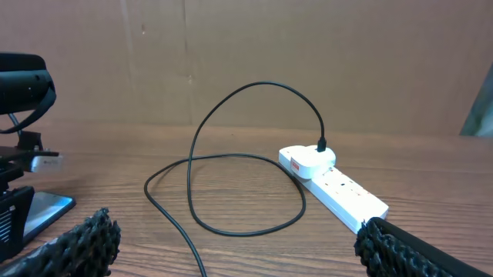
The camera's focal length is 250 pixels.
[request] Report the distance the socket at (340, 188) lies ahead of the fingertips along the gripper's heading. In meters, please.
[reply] 0.236 m.
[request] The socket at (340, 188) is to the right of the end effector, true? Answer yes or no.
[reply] yes
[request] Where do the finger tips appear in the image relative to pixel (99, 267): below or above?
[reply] Above.
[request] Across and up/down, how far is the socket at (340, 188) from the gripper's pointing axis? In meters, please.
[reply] 0.141 m right / 0.153 m down.
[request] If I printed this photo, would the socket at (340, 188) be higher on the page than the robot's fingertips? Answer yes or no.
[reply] Yes.
